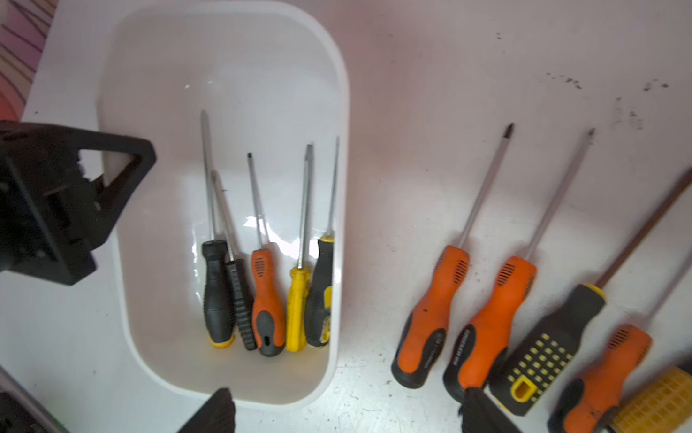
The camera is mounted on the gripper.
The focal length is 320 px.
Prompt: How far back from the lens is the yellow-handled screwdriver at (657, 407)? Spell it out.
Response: Seventeen centimetres.

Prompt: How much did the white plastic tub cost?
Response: Can't tell from a photo

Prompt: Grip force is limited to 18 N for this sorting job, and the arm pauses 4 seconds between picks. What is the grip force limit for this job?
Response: The grip force limit is 18 N.

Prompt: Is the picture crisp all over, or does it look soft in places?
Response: It looks rather soft and slightly blurry, especially toward the edges.

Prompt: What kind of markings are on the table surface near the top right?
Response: Small dark smudges or specks

